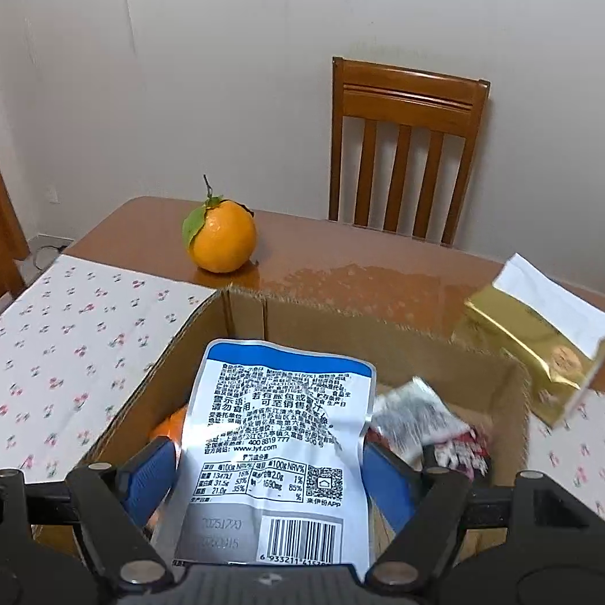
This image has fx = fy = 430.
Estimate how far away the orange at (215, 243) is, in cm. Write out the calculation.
Physical span ≈ 8.3 cm
Edges: (203, 270), (234, 201)
Apparent span = √((234 - 203)² + (270 - 201)²) = 76 px
Depth = focal length · physical span / apparent span = 430 · 8.3 / 76 = 47.0 cm
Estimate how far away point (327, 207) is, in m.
1.243
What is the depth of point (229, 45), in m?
0.968
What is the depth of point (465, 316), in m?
0.360
